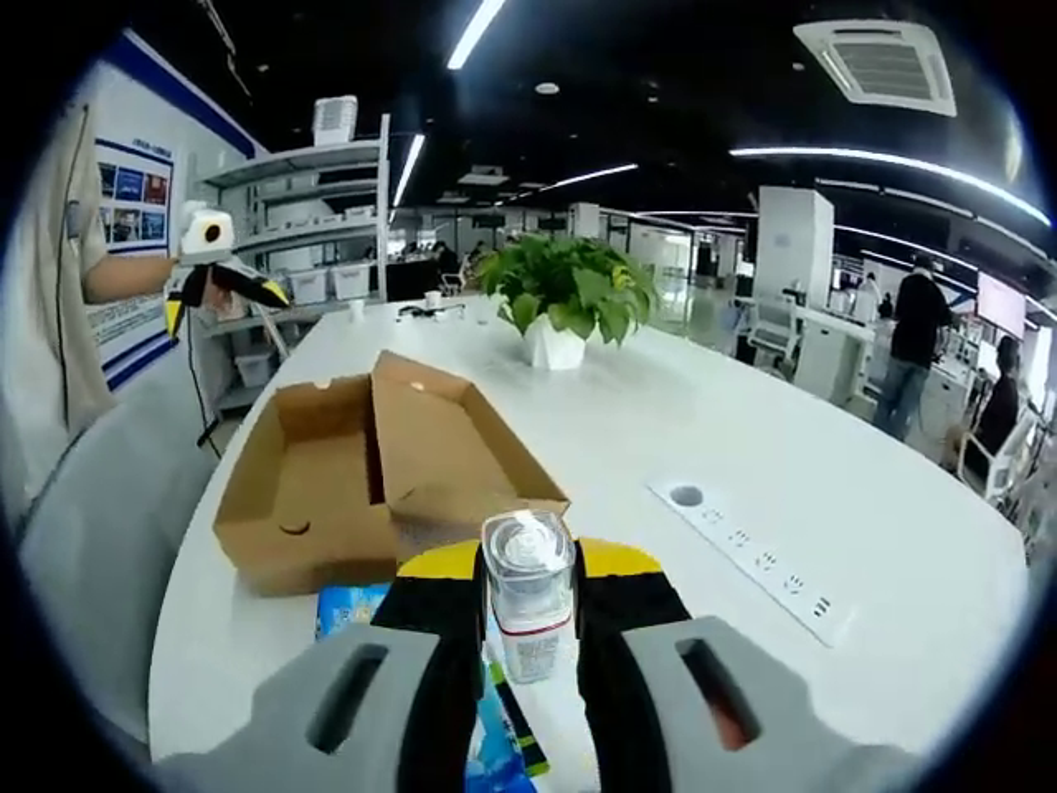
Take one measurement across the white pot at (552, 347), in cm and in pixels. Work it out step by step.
True span ≈ 13.6 cm
Edge pixels: (525, 332), (579, 365)
Span in pixels = sqrt((579 - 525)^2 + (365 - 332)^2) = 63 px
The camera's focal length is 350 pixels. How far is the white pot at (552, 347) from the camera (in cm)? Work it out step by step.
Distance = focal length * true span / span in pixels = 350 * 13.6 / 63 = 75.6 cm
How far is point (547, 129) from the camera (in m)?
3.415
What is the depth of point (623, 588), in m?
0.076
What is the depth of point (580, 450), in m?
0.460
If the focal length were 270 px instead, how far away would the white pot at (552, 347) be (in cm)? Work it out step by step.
Distance = focal length * true span / span in pixels = 270 * 13.6 / 63 = 58.3 cm
